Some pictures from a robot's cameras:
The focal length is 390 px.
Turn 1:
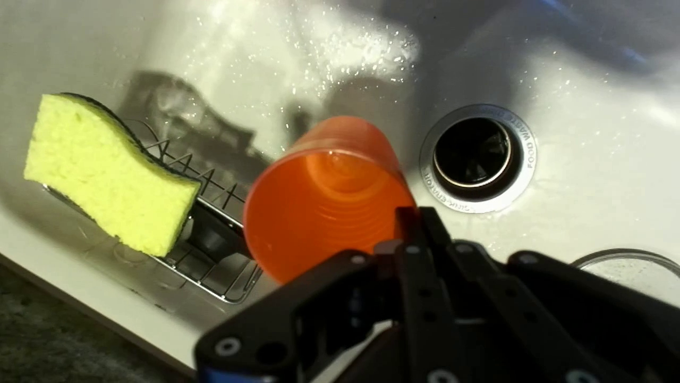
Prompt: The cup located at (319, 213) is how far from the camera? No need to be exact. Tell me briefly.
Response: Estimated at 22 cm.

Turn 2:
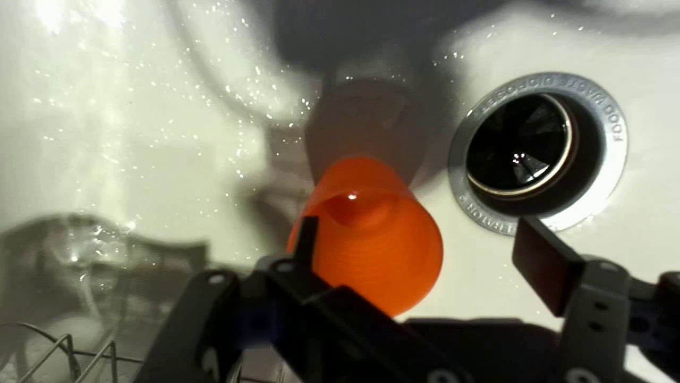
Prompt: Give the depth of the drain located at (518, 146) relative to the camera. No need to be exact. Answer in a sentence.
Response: It's roughly 27 cm from the lens.

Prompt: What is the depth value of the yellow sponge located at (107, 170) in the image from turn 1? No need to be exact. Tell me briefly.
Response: 27 cm, roughly.

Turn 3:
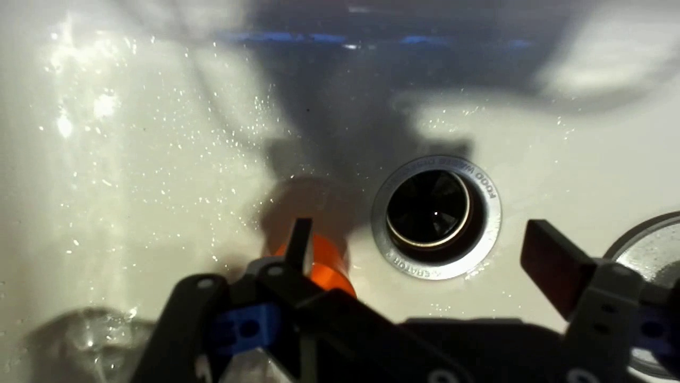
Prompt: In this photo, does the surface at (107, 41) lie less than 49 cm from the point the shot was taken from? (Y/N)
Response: Y

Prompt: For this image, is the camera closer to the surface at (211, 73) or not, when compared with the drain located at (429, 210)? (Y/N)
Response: Y

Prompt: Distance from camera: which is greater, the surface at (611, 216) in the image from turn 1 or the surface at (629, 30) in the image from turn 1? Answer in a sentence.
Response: The surface at (611, 216) in the image from turn 1 lies farther out.

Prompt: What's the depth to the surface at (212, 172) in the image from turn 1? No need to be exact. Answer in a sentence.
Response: The camera is 42 cm from the surface at (212, 172) in the image from turn 1.

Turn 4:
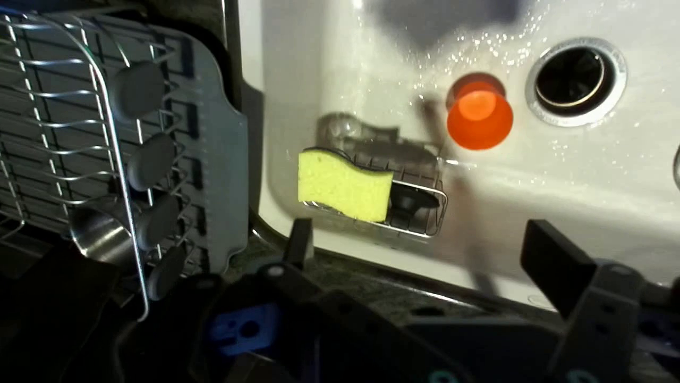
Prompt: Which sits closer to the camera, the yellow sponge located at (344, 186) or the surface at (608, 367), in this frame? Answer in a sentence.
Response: The surface at (608, 367) is nearer.

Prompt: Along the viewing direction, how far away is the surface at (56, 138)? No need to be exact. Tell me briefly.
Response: Estimated at 45 cm.

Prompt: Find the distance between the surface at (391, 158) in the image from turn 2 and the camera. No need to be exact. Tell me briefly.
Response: Roughly 26 cm.

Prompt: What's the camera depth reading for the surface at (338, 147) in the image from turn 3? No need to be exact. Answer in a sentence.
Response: I'd say 32 cm.

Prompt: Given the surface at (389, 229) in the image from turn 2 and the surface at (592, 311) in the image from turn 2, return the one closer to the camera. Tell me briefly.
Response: The surface at (592, 311) in the image from turn 2.

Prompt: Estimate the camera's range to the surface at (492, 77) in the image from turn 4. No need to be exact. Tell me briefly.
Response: Looks like 52 cm.

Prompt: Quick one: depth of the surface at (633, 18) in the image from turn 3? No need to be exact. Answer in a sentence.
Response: It's roughly 30 cm from the lens.

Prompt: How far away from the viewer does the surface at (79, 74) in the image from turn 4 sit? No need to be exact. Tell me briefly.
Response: Maybe 39 cm.

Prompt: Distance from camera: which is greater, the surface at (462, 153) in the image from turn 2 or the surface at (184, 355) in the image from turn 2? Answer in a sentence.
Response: The surface at (462, 153) in the image from turn 2 lies farther out.

